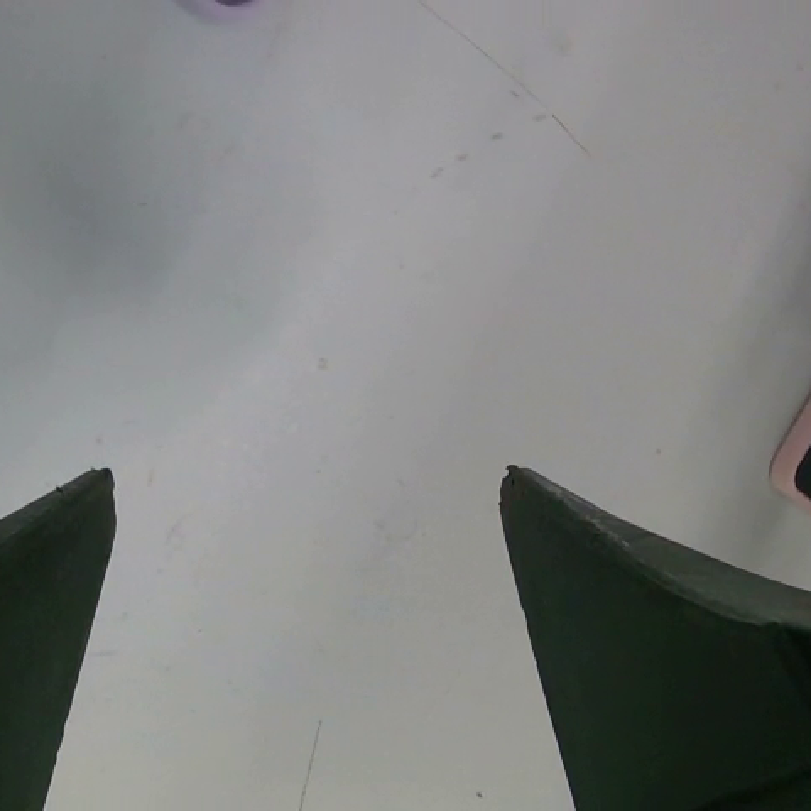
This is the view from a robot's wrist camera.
In a straight line, how far is the pink phone case at (784, 477) from the fingertips?
[A] 0.216 meters
[B] 0.311 meters

[B] 0.311 meters

